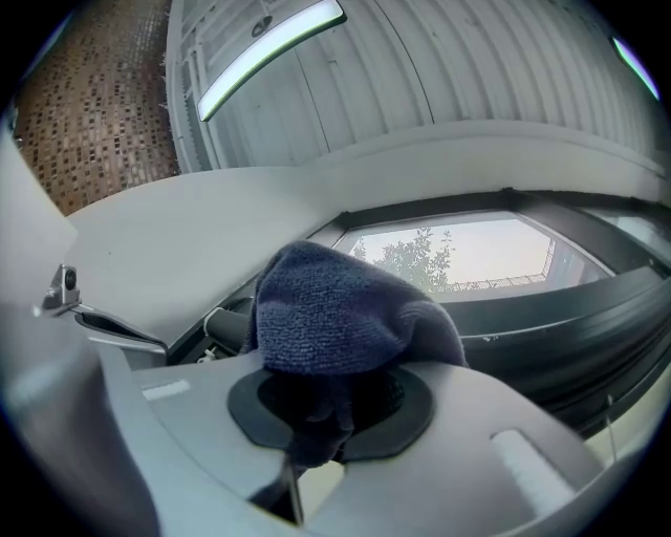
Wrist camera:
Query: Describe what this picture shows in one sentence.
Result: A wide-angle view shows a bunched blue-grey cloth in front of the camera, with a dark-framed window behind it and pale panels overhead.
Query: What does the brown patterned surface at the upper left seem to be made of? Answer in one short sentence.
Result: It seems to be made of small bricks or tiles.
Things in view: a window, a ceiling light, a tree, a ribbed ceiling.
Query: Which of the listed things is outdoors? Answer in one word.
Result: Tree
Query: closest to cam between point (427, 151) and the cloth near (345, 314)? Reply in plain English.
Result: That's the cloth near (345, 314).
